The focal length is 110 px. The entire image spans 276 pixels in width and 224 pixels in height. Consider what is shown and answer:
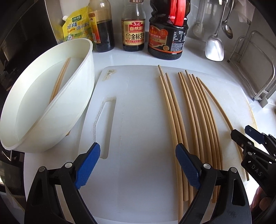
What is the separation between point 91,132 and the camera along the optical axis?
14.1cm

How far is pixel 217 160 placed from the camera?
0.357 ft

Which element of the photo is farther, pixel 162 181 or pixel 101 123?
pixel 101 123

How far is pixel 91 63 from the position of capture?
0.146 meters

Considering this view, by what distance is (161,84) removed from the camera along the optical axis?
0.176 metres

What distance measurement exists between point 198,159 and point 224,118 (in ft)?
0.432

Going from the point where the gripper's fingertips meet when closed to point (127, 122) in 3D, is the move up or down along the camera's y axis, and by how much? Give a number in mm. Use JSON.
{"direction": "up", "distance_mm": 24}

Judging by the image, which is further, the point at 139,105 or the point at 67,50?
the point at 67,50

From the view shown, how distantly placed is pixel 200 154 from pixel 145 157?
7.4 centimetres

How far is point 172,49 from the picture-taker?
21.5 cm

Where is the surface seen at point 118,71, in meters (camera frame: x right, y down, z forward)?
(-0.040, -0.089, 0.200)

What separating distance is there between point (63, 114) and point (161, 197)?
0.517 feet

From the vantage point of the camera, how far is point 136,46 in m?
0.248

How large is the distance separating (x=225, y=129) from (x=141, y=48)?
11.44 inches

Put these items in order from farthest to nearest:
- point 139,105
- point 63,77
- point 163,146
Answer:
point 63,77 > point 139,105 > point 163,146

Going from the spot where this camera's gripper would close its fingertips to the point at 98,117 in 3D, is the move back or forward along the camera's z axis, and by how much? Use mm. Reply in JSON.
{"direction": "forward", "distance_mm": 21}

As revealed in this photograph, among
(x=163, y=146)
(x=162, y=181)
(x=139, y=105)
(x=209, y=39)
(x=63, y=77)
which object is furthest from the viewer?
(x=209, y=39)

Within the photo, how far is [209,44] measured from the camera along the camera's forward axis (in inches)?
8.56

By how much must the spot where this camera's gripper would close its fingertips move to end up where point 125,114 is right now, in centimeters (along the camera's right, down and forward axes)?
(-1.7, -3.6, 2.1)

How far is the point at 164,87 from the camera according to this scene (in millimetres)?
170

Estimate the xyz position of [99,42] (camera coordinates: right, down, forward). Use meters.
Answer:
(-0.111, -0.210, 0.236)

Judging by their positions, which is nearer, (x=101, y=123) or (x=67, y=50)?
(x=101, y=123)

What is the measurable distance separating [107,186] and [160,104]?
0.454 ft

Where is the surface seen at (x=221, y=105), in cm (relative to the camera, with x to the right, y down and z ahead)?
(16.3, -1.9, 16.0)

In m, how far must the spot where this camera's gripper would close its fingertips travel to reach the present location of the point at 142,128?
0.021

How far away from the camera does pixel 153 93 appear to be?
17.0cm

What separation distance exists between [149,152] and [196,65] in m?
0.264
